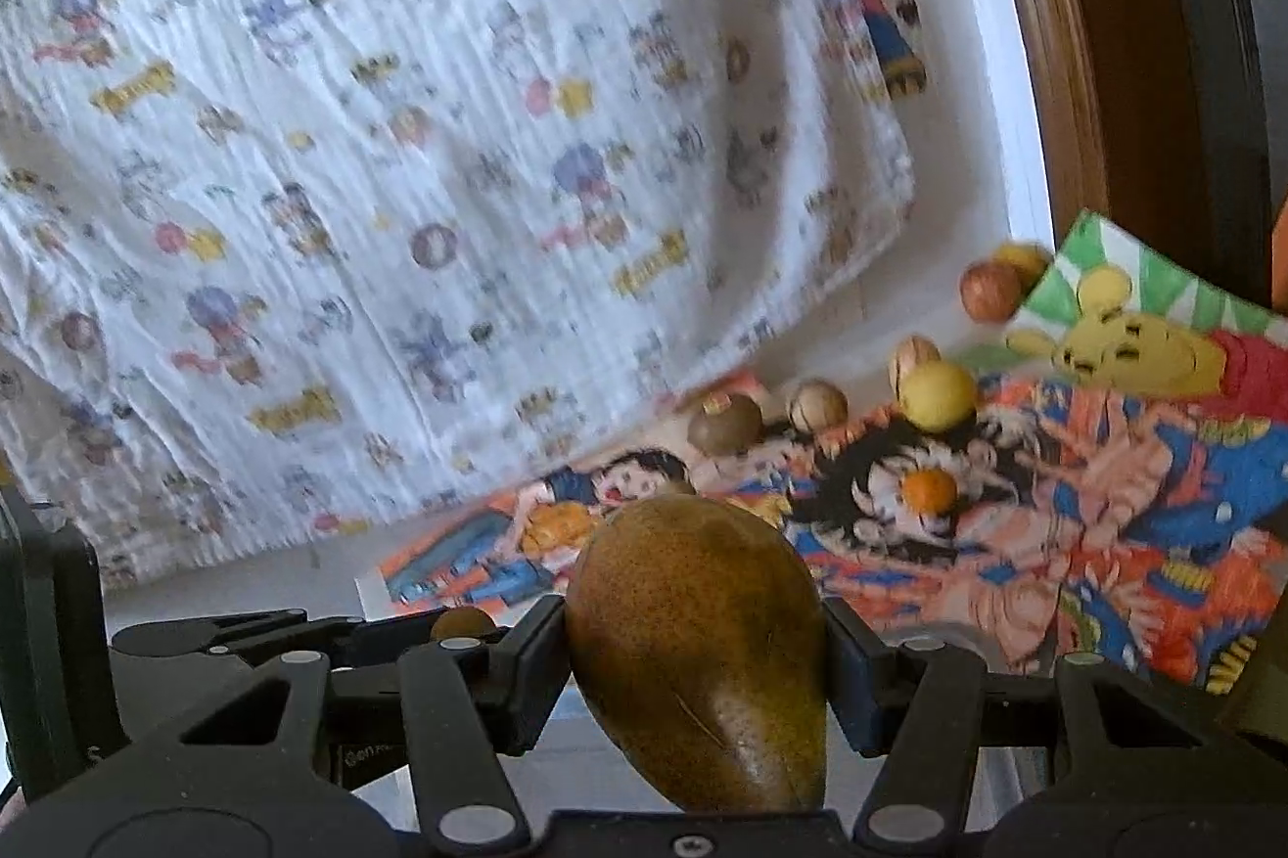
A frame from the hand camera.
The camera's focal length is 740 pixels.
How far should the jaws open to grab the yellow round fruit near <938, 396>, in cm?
Maybe 6.1 cm.
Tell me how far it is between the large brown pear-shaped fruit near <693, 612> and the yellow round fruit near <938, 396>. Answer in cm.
Just about 47.2 cm.
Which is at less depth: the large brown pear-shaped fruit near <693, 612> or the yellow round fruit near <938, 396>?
Should be the large brown pear-shaped fruit.
